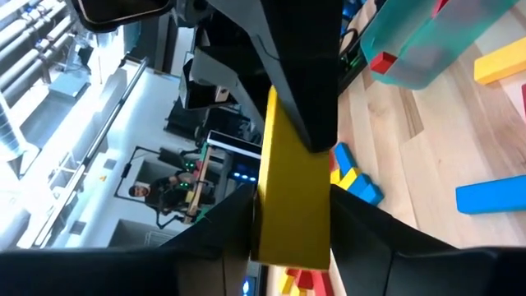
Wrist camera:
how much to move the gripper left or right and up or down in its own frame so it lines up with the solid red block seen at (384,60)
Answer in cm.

14cm to the right, then 5cm up

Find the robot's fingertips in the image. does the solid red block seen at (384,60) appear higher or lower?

higher

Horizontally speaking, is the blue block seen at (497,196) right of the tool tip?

yes

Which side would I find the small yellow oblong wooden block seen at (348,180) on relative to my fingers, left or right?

right

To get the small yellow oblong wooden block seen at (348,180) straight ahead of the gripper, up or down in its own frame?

down

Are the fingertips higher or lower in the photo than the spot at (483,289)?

higher

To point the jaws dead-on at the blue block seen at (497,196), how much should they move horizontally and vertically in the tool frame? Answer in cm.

19cm to the right, then 6cm down

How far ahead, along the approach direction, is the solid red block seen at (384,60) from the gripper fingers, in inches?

10in

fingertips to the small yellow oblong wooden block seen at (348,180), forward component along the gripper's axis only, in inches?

12in

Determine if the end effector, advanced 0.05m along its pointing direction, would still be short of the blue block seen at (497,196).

yes

